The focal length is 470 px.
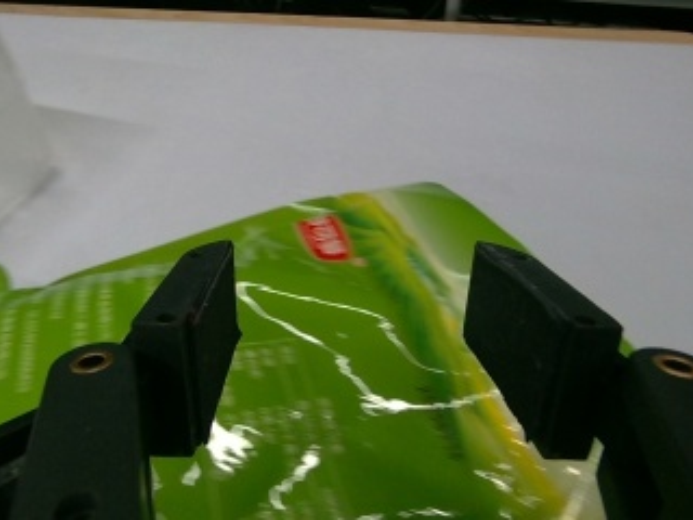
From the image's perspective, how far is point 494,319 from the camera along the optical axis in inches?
3.68

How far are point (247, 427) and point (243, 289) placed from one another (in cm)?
5.5

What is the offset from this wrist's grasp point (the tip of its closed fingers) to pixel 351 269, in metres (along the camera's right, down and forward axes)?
(0.002, -0.003, 0.069)

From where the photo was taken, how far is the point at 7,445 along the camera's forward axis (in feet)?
0.207

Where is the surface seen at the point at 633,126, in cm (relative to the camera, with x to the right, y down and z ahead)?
(15.6, -7.3, 26.8)

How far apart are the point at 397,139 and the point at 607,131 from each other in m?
0.113

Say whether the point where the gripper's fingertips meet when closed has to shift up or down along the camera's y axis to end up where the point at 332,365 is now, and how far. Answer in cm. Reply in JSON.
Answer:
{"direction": "down", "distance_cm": 2.7}

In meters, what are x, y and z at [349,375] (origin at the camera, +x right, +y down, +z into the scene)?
(0.001, 0.036, 0.149)

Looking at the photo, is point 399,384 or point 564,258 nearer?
point 399,384

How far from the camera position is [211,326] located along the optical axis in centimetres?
7.9

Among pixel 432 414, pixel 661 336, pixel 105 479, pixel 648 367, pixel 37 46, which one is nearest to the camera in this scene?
pixel 105 479

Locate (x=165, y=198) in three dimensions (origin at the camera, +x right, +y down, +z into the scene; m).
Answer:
(-0.097, -0.033, 0.247)

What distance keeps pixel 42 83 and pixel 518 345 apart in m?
0.399

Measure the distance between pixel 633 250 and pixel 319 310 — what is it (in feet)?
0.461

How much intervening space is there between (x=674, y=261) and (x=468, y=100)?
0.475 feet

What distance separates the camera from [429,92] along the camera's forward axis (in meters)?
0.301

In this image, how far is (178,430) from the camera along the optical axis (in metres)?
0.073

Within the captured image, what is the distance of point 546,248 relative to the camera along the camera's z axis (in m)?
0.213

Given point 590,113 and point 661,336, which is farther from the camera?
point 590,113

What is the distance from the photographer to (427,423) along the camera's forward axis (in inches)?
5.57

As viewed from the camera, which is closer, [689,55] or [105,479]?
[105,479]

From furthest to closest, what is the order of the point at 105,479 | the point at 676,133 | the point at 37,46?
the point at 37,46, the point at 676,133, the point at 105,479

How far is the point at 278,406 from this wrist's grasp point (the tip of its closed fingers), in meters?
0.051

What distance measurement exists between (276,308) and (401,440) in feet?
0.202

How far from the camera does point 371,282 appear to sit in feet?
0.582

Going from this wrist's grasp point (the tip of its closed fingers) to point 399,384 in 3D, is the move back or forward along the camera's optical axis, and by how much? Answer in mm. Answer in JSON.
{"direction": "forward", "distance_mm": 36}

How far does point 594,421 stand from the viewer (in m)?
0.077
